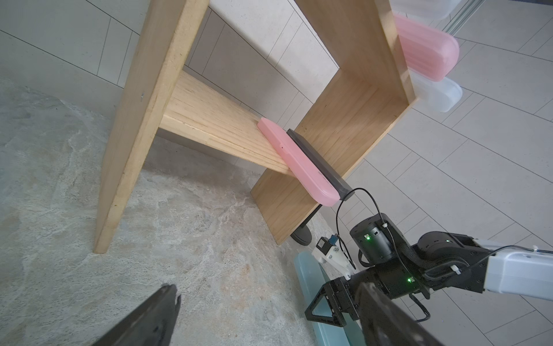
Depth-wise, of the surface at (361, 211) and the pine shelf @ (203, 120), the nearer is the pine shelf @ (203, 120).
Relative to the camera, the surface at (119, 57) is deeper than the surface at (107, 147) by 8.1 cm.
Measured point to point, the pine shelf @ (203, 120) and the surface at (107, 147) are 23.4 cm apart.
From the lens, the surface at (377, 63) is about 30.6 cm away.
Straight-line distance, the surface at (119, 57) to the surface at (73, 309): 45.4 cm.
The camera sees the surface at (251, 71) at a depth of 55.0 cm.
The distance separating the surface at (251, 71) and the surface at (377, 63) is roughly 35.1 cm.
